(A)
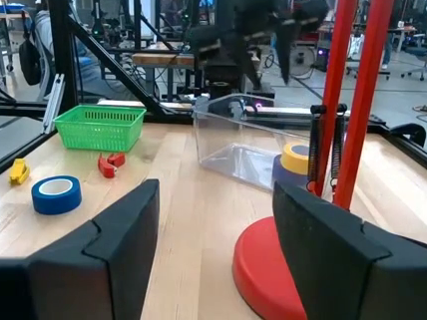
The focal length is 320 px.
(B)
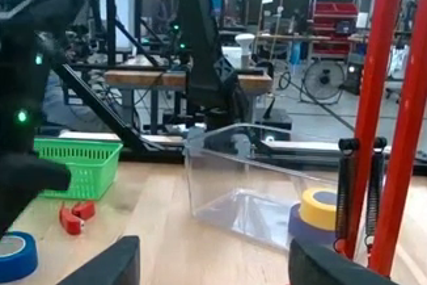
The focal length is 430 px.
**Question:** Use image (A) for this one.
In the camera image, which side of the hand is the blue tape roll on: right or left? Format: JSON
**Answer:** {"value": "left"}

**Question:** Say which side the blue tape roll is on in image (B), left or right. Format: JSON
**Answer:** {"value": "left"}

